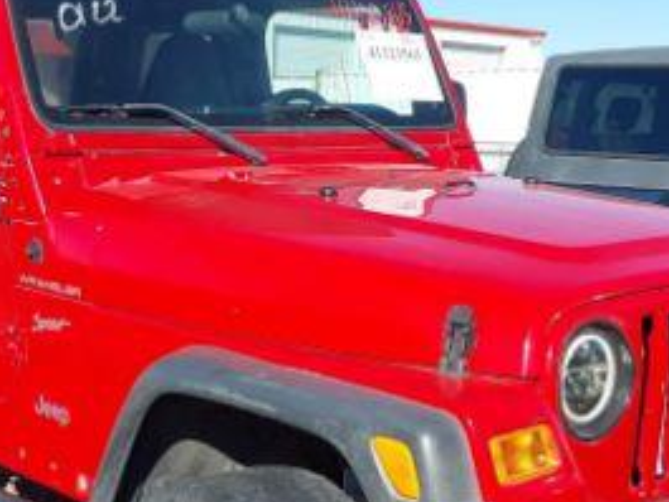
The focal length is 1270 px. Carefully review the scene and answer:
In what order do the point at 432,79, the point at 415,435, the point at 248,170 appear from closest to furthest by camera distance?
the point at 415,435, the point at 248,170, the point at 432,79

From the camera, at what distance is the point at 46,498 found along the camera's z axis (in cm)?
415

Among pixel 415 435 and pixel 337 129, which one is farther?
pixel 337 129

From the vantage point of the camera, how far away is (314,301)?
2719 mm

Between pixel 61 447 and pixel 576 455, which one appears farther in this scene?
pixel 61 447

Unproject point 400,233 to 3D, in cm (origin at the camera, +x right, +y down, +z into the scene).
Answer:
(15, -4, 288)

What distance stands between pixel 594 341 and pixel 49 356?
4.87 feet

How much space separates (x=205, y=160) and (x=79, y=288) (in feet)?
2.02

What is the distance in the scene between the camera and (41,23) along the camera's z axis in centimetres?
355

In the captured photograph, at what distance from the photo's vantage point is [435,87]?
438cm

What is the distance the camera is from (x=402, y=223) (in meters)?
2.96

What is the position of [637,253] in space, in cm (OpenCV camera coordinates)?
(66, 1, 280)

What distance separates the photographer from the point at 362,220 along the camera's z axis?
3007 millimetres

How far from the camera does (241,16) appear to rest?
3.92 m

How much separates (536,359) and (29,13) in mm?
1835

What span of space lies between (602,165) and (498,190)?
11.7ft

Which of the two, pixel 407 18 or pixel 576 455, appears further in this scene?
pixel 407 18

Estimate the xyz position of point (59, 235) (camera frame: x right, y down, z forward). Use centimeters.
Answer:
(-70, -4, 327)

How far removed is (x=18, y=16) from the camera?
351cm

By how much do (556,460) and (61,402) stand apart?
144 centimetres

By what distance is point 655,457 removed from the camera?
2.67 metres

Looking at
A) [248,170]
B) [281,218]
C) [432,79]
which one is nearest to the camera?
[281,218]

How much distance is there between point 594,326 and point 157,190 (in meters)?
1.31
